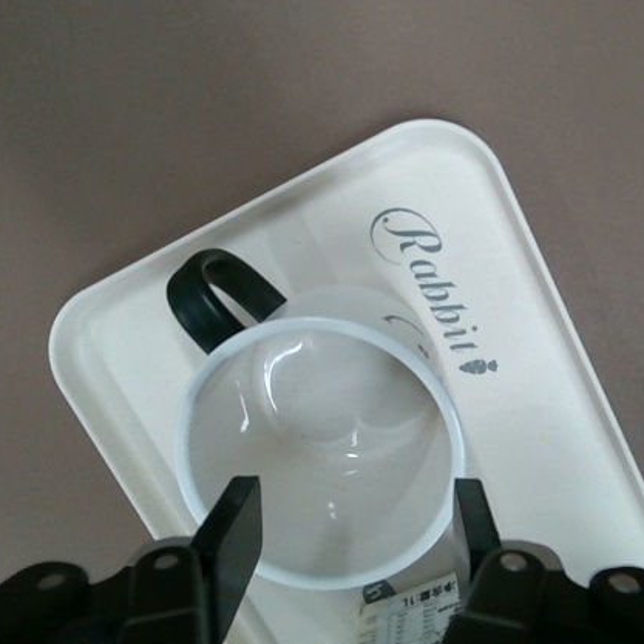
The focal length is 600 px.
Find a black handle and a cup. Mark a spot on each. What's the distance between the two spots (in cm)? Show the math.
Black handle: pixel (207, 320), depth ≈ 20.1 cm
Cup: pixel (323, 400), depth ≈ 27.6 cm
Offset in the image plane ≈ 5.0 cm
Depth offset = 27.6 - 20.1 = 7.5 cm
Total distance = √(offset in the image plane² + depth offset²) = √(5.0² + 7.5²) = 9.0 cm
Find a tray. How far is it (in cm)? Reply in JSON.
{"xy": [410, 215], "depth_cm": 26.1}
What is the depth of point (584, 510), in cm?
28.6
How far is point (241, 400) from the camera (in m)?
0.265
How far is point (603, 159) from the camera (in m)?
0.255
